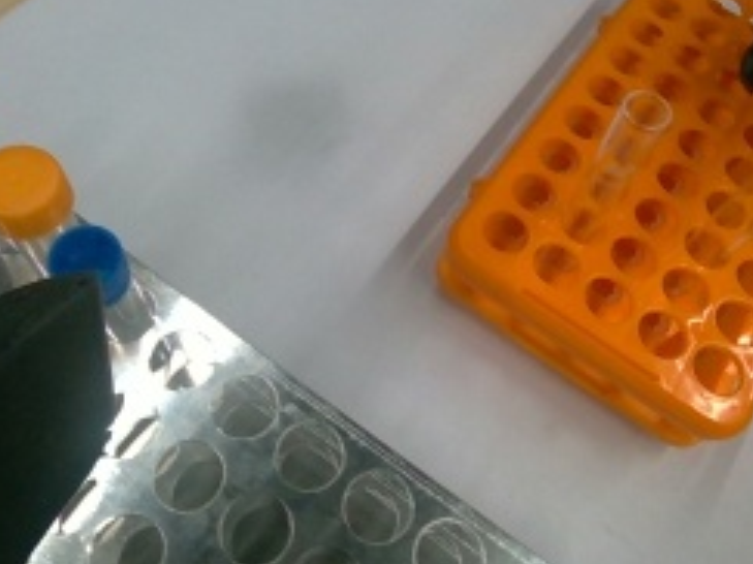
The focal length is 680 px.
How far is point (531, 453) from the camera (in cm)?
26.7
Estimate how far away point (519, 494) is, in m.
0.260
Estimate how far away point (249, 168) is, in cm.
31.5
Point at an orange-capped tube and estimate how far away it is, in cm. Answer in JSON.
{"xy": [20, 181], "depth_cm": 15.8}
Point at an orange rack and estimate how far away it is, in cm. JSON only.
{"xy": [636, 305], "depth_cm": 24.7}
